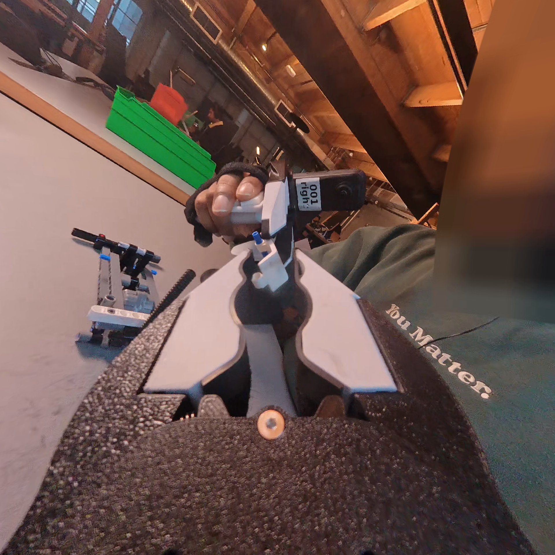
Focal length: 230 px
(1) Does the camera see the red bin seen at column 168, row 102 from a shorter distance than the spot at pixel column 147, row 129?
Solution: no
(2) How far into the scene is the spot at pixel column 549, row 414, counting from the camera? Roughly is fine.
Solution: 18cm
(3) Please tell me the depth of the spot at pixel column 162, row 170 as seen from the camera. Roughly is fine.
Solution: 66cm
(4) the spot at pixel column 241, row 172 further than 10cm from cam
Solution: yes
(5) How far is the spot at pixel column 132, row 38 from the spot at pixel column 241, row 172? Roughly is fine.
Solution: 608cm
